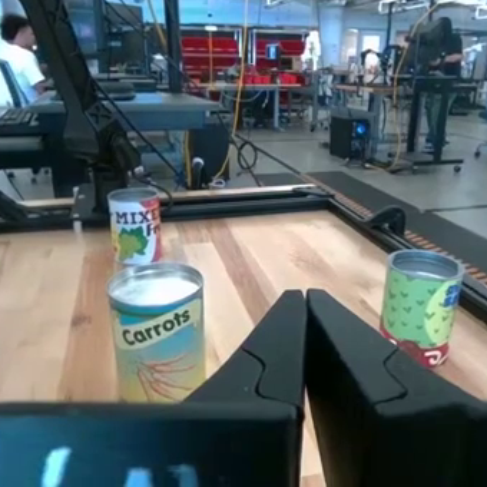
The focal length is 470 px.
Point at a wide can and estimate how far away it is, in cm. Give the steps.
Pixel: (153, 291)
Endpoints: (113, 333), (202, 331)
Size in pixels = √((202 − 113)² + (333 − 331)²) = 89 px
Physical size ≈ 5.9 cm
Distance = focal length × physical size ÷ size in pixels = 470 × 5.9 ÷ 89 = 31.2 cm
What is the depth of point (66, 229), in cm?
72.2
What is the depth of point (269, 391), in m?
0.06
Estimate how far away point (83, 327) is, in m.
0.46
